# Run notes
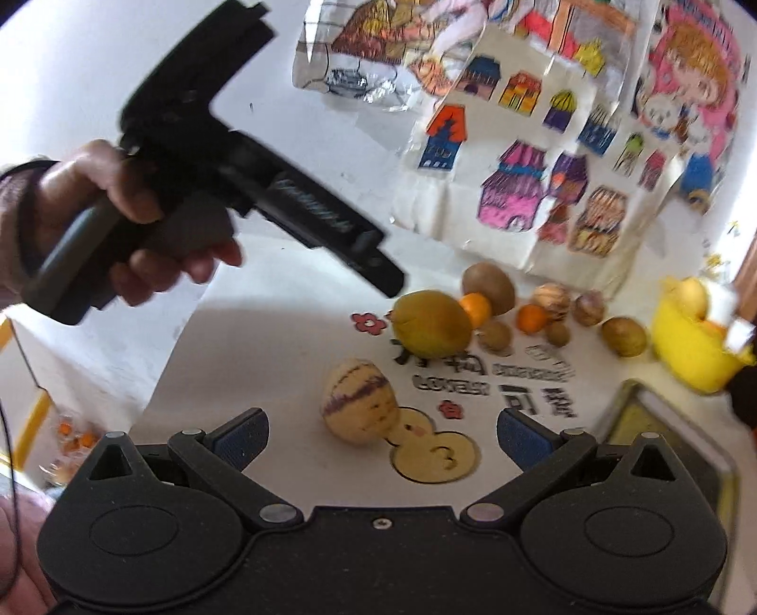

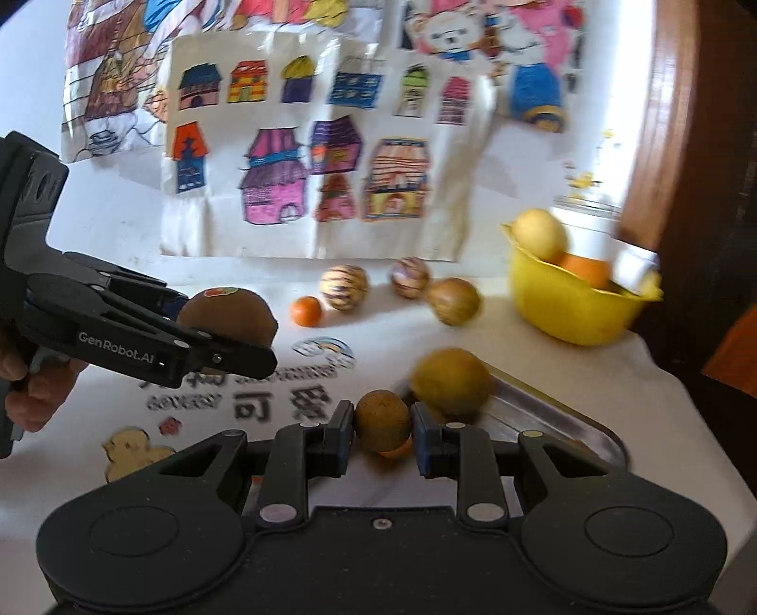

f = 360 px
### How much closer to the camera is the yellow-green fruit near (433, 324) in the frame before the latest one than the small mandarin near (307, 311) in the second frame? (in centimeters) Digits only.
8.6

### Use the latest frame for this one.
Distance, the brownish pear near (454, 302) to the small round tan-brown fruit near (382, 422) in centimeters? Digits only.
24.9

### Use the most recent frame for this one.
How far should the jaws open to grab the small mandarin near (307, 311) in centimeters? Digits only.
3.4

